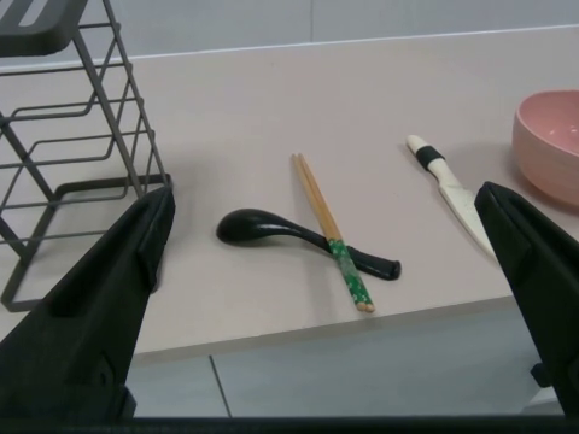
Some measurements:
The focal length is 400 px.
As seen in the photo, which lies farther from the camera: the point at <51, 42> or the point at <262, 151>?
That's the point at <262, 151>.
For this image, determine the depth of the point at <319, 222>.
Maybe 0.359 meters.
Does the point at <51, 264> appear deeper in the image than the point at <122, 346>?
Yep
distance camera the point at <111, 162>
The camera is 0.467 meters from the point at <111, 162>.
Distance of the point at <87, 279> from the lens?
Looks like 0.090 meters.
